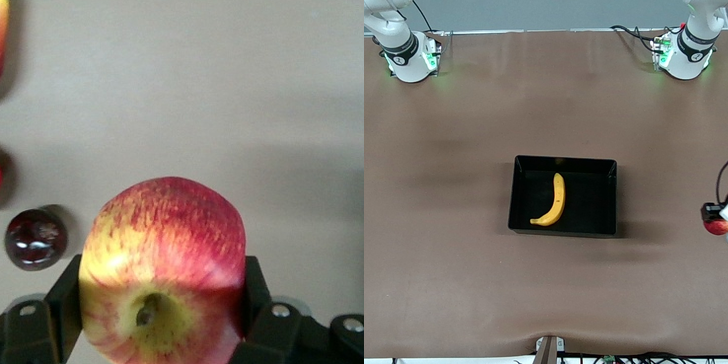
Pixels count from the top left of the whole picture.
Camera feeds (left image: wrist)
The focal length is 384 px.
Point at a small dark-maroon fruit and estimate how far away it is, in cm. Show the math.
Position in the image: (36, 240)
Edge pixels: (7, 253), (63, 225)
Apparent size = √((63 − 7)² + (253 − 225)²) = 63 px
True size ≈ 5.8 cm
Depth = focal length × true size ÷ apparent size = 384 × 5.8 ÷ 63 = 35.4 cm
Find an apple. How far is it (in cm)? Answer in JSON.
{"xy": [163, 255], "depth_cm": 12.4}
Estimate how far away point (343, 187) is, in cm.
38.1
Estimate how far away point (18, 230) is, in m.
0.37
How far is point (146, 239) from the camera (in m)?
0.12
